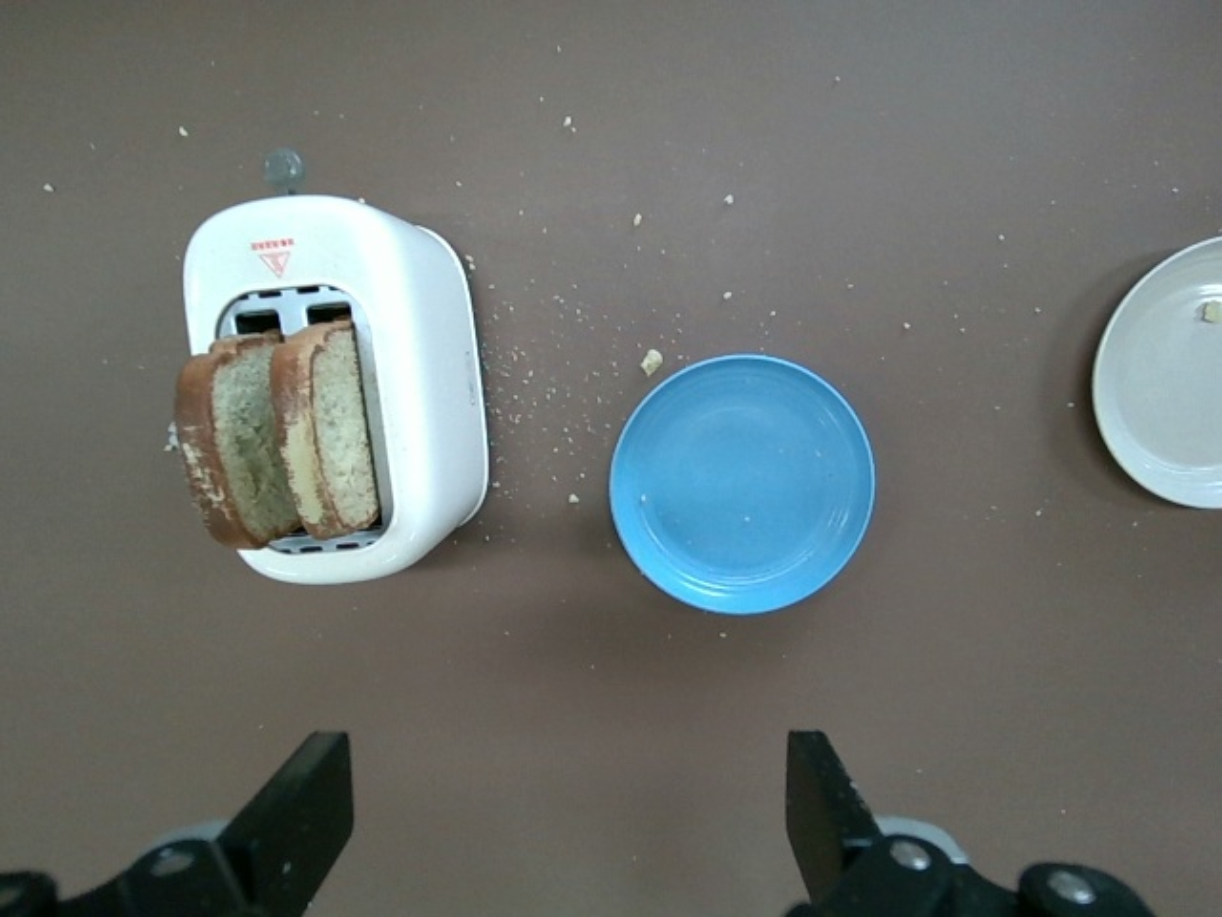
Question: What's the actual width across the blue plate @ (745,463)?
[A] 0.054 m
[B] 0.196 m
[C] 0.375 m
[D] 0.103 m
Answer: [B]

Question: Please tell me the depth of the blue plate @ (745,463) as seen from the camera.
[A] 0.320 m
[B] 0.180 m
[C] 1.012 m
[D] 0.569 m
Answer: [D]

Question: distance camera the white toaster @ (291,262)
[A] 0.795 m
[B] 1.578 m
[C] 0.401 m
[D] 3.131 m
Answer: [C]

